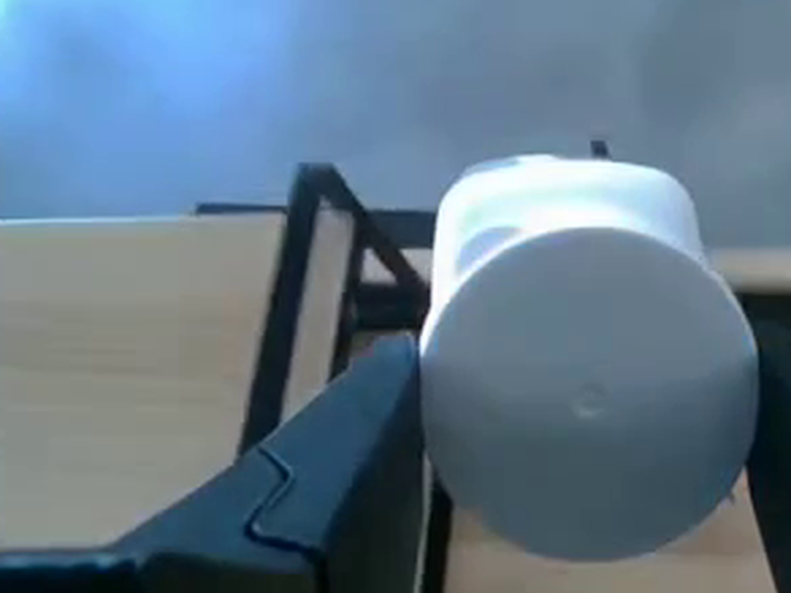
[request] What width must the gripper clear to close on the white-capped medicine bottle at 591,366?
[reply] 3.7 centimetres
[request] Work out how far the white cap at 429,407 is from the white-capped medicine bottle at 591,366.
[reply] 1.8 centimetres
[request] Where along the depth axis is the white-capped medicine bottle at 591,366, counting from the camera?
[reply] 9.6 centimetres
